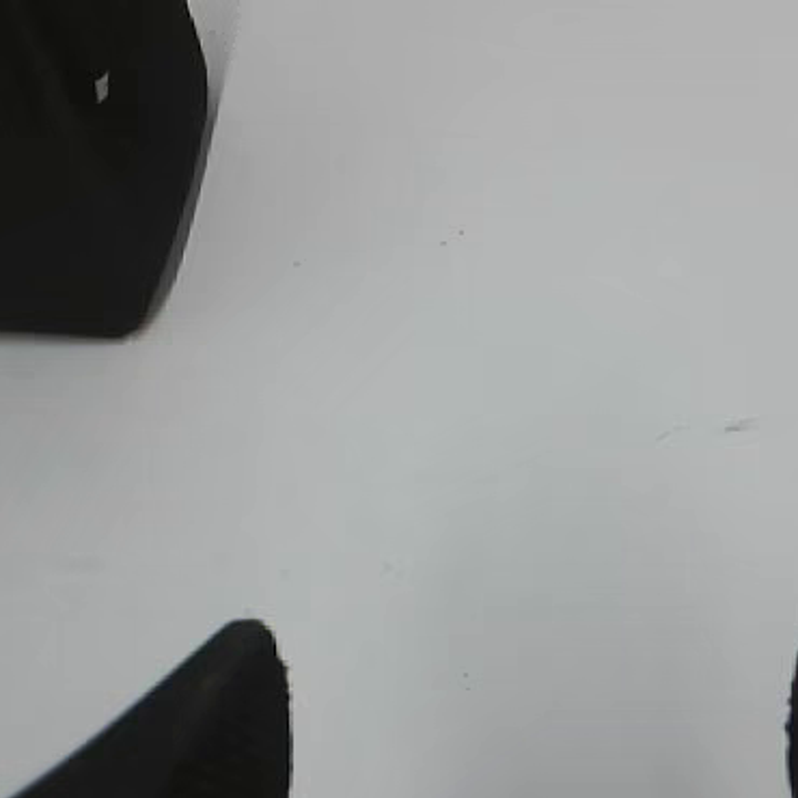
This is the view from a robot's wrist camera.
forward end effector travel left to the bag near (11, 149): 27 cm
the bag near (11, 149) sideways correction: 17 cm to the left
